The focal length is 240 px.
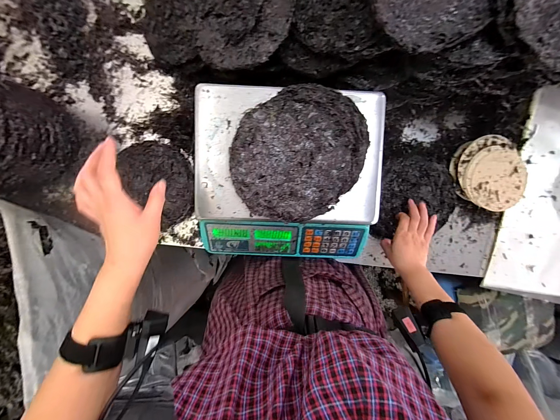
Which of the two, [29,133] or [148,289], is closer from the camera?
[29,133]

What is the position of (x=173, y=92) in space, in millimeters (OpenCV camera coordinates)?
(-254, -279, 566)

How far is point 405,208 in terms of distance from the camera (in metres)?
0.556

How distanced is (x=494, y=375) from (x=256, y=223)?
0.395 metres

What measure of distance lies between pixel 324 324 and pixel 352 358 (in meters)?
0.115

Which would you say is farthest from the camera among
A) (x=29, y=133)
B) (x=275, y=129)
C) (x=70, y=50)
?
(x=70, y=50)

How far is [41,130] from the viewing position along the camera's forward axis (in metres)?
0.462

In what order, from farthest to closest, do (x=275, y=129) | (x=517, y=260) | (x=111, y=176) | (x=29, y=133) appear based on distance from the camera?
(x=517, y=260), (x=29, y=133), (x=275, y=129), (x=111, y=176)

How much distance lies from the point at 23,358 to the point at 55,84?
1.885 feet

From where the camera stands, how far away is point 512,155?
553 mm

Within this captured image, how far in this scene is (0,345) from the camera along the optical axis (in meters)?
0.441

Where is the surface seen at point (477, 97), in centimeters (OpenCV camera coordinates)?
(47.6, -27.0, 57.2)

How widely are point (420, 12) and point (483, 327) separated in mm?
945

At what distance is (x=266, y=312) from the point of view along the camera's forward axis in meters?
0.348

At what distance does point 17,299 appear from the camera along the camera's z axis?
1.435ft

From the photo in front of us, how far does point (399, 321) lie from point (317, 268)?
17.5 cm

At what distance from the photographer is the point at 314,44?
0.429 meters

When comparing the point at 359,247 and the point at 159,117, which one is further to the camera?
the point at 159,117

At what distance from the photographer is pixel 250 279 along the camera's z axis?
17.82 inches

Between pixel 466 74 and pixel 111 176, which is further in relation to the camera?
pixel 466 74

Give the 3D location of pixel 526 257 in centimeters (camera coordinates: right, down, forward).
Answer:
(63.7, 12.2, 61.4)

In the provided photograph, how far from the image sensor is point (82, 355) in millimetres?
252

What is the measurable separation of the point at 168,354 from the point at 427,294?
2.949 ft
